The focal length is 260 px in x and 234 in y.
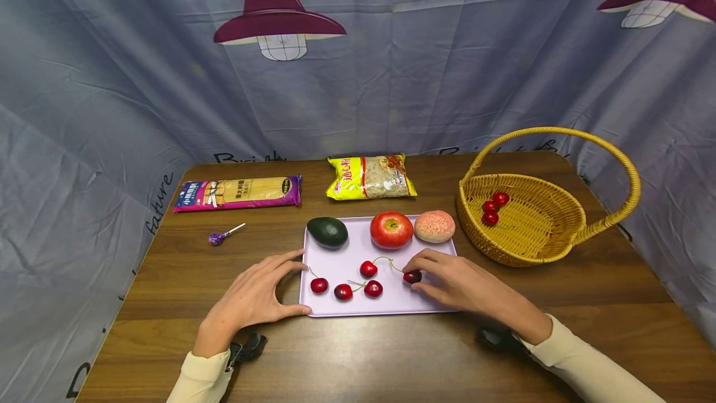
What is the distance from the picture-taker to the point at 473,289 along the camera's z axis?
1.190 ft

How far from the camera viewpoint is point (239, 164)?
0.714 metres

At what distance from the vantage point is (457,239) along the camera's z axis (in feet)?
1.778

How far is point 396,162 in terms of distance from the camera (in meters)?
0.638

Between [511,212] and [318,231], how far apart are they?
423 millimetres

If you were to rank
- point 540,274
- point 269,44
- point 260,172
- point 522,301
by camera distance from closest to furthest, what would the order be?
point 522,301
point 269,44
point 540,274
point 260,172

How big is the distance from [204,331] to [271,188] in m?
0.339

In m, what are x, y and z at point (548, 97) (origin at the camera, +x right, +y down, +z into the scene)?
(0.435, -0.257, 0.581)

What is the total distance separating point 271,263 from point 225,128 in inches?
14.36

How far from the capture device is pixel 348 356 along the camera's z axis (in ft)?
1.408

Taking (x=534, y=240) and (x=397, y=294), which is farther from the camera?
(x=534, y=240)

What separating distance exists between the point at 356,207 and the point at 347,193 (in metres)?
0.047

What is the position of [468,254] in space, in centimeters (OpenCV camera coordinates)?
(23.0, 11.4, 51.9)

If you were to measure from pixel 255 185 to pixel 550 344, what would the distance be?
615 mm

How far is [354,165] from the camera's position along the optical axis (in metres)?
0.624

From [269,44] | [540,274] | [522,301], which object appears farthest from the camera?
[540,274]

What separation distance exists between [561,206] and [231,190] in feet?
2.369

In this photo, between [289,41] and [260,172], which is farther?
[260,172]

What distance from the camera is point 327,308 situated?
18.53 inches

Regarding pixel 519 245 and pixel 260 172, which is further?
pixel 260 172

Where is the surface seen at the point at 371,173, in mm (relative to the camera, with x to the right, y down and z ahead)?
(47, -73, 619)

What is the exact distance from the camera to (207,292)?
1.633 ft

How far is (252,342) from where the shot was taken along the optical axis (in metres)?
0.422
